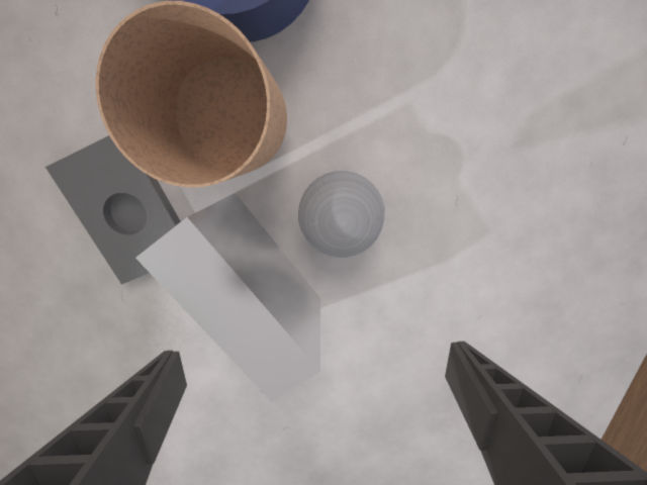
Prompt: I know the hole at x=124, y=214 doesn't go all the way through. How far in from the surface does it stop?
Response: 9 mm

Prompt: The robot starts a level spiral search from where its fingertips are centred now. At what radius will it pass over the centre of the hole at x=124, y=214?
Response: 142 mm

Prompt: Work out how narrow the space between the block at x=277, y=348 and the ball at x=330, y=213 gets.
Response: 26 mm

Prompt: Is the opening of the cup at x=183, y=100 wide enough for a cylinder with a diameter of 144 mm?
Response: no

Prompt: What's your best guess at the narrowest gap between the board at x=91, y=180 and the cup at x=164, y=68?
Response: 30 mm

